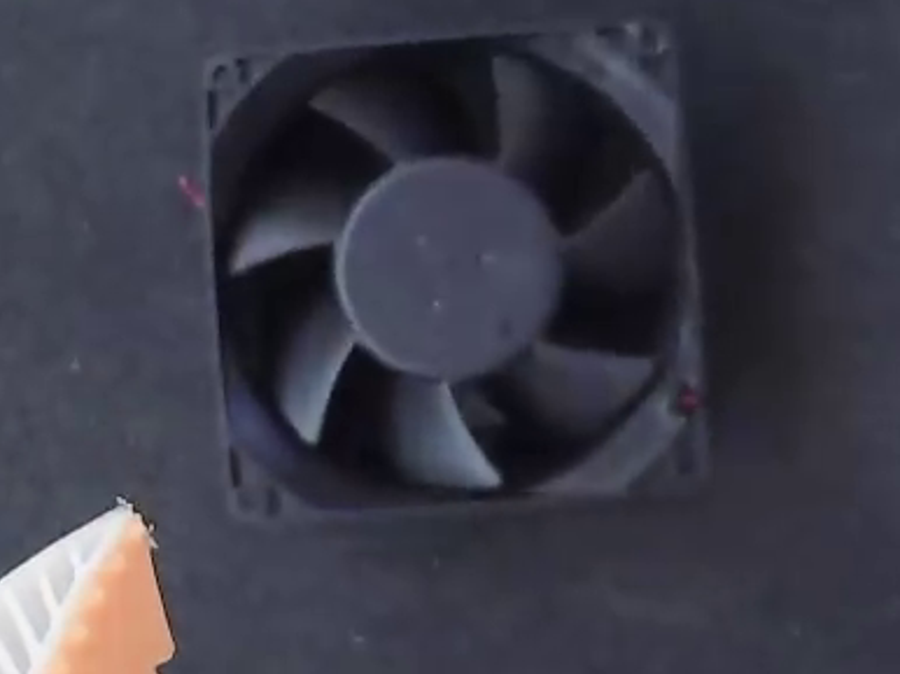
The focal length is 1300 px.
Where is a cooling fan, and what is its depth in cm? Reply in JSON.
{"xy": [460, 306], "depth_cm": 24.1}
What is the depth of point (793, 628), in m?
0.280
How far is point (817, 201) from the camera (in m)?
0.278
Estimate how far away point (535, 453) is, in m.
0.248
